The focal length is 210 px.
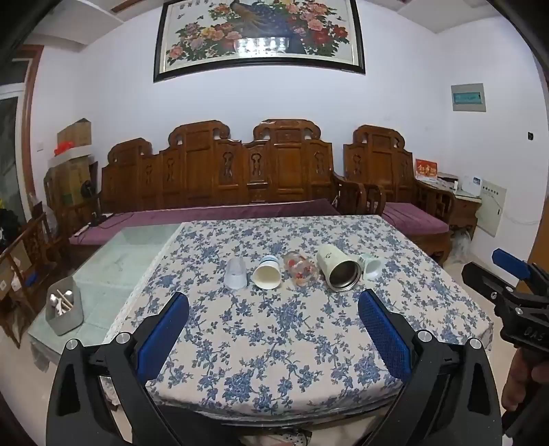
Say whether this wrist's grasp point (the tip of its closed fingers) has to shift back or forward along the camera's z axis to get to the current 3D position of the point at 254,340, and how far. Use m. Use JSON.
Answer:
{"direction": "forward", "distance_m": 0.255}

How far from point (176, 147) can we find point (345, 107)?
56.43 inches

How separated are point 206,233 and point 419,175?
187.9cm

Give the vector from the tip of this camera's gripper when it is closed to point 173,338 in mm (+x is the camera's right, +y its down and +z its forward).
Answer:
(-51, 19, -42)

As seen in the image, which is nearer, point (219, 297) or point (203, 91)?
point (219, 297)

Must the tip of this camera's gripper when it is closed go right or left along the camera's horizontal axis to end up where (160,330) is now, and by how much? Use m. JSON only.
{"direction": "left", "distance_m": 0.051}

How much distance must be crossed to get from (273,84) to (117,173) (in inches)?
62.23

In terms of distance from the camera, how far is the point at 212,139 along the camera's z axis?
149.7cm

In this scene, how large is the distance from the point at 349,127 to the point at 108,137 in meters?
2.222

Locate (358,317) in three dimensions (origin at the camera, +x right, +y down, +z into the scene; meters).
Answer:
(0.191, 0.192, 0.425)

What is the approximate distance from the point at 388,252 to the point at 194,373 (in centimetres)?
69.9

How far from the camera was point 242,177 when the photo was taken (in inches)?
62.01

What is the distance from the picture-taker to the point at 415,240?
1.124 metres

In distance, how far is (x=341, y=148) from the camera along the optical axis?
1585 millimetres

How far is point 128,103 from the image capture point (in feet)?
4.299

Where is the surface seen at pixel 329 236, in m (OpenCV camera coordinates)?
(0.216, 0.013, 0.809)

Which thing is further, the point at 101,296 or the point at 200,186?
the point at 200,186

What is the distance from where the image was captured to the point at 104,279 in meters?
0.538

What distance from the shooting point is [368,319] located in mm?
101

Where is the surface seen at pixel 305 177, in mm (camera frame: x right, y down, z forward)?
(247, -431, 1592)

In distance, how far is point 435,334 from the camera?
1.102 ft

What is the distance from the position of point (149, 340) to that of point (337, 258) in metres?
0.486

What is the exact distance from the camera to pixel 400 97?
138.3 cm

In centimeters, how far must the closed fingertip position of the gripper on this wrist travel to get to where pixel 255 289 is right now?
42.4

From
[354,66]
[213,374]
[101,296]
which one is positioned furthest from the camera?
[354,66]

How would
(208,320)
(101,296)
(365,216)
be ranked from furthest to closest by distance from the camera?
1. (365,216)
2. (101,296)
3. (208,320)
